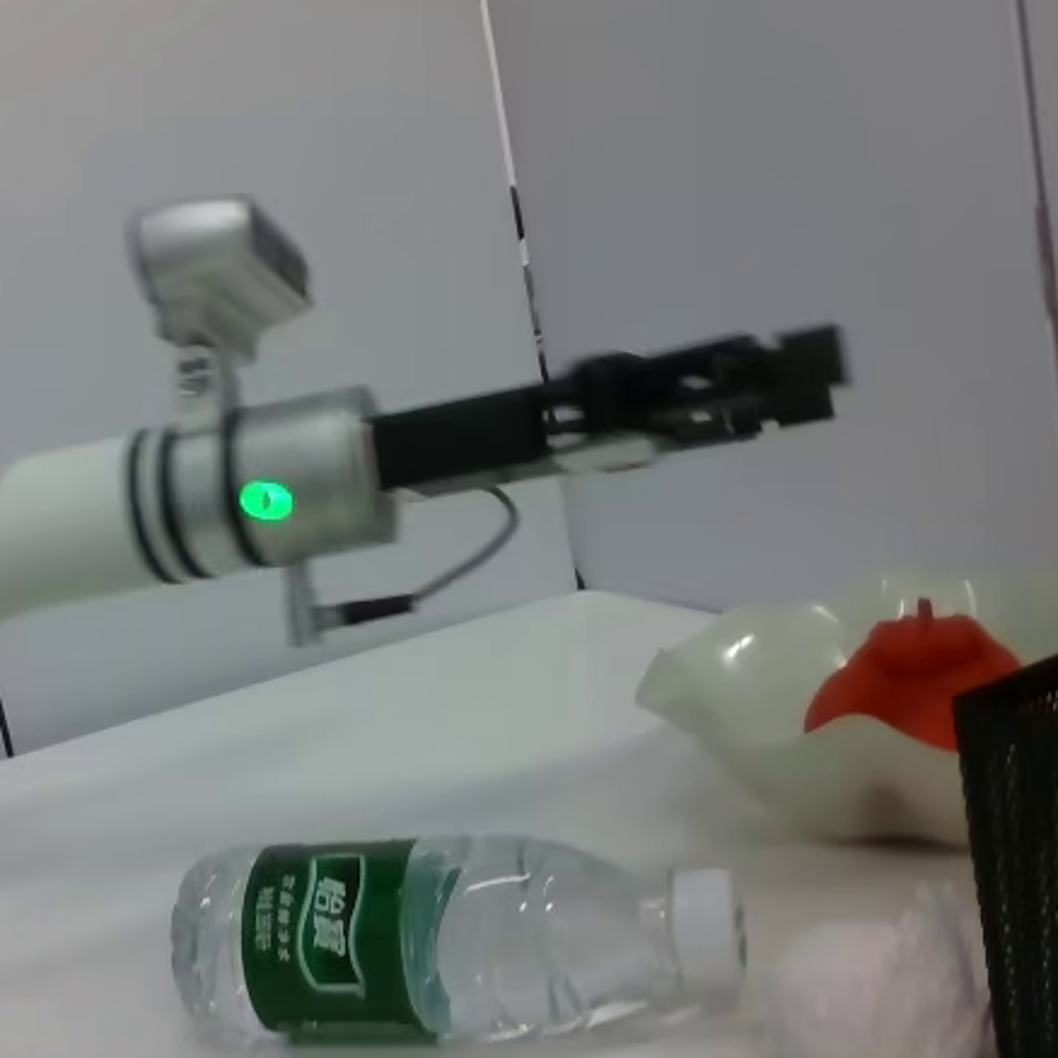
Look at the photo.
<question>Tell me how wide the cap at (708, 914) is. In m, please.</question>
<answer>0.020 meters.</answer>
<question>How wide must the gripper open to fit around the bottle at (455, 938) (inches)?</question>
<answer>2.3 inches.</answer>
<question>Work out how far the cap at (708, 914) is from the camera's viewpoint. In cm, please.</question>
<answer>42.5 centimeters.</answer>
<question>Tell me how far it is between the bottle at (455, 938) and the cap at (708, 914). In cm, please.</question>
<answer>7.4 centimeters.</answer>
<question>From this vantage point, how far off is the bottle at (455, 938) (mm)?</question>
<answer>436 millimeters.</answer>
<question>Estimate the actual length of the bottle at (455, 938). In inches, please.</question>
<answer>6.9 inches.</answer>
